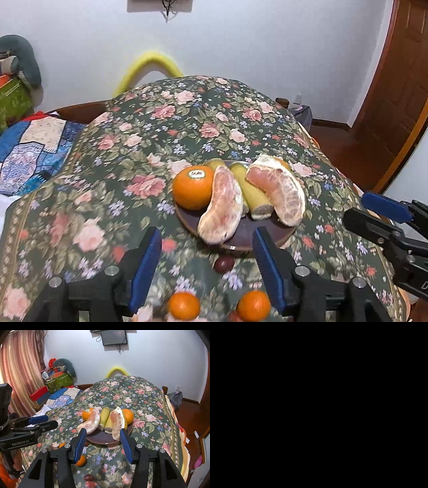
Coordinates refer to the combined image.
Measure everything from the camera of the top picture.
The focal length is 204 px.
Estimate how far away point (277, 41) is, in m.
1.211
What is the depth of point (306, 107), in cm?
147.9
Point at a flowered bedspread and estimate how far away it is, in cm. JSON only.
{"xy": [207, 124], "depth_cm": 48.1}
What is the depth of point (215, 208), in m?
0.245
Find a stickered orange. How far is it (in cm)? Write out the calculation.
Location: (193, 186)
Edges: (189, 210), (194, 165)
Size in the image = sqrt((194 - 189)**2 + (210 - 165)**2) = 45 px
Actual size ~ 6.0 cm
Depth = focal length * actual size / size in the image = 204 * 6.0 / 45 = 27.2 cm
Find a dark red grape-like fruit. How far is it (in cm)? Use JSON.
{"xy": [224, 263], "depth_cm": 23.0}
